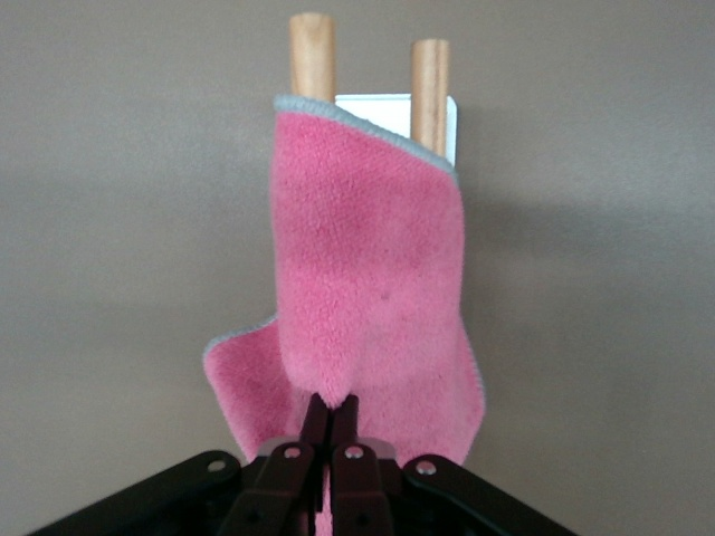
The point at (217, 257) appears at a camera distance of 29 cm.
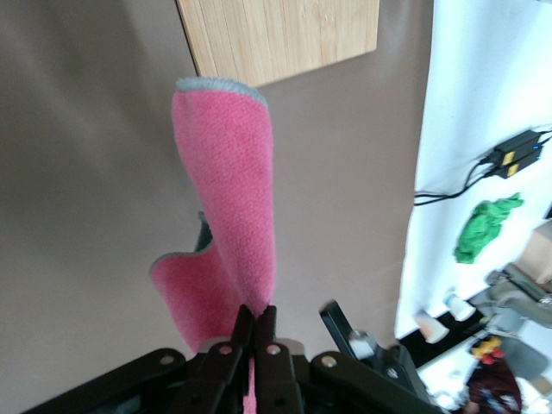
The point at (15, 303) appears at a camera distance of 45 cm.
